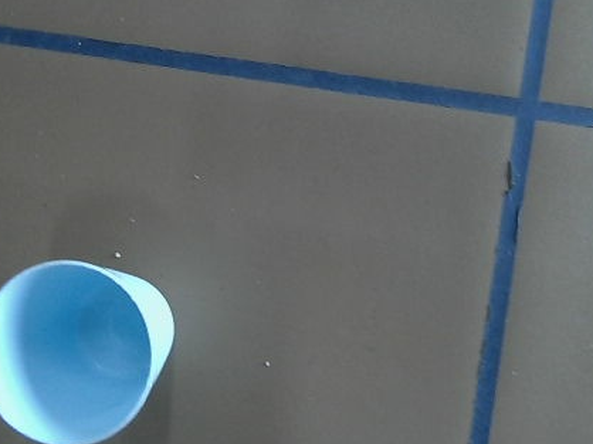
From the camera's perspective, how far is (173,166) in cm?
35.3

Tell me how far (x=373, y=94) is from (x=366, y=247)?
0.268ft

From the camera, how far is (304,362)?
0.348 meters

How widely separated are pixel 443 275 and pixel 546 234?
2.26 inches

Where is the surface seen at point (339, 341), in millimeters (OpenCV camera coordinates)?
(23, 63, 348)

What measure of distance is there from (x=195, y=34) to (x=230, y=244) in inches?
4.55

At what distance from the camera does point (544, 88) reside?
34.8 centimetres

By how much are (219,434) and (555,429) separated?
175mm

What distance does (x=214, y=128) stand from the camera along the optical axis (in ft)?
1.157

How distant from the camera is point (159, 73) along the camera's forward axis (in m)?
0.354

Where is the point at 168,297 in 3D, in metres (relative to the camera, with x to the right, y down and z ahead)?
(-0.069, 0.041, 0.351)

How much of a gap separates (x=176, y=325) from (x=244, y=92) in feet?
0.429

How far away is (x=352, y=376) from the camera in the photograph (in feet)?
1.140

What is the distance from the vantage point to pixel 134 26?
35.5 cm

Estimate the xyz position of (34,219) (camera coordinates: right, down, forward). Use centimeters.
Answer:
(-14.3, -0.2, 35.5)

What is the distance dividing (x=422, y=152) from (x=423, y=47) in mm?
56

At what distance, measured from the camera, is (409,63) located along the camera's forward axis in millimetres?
350

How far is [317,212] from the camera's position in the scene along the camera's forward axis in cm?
35.0
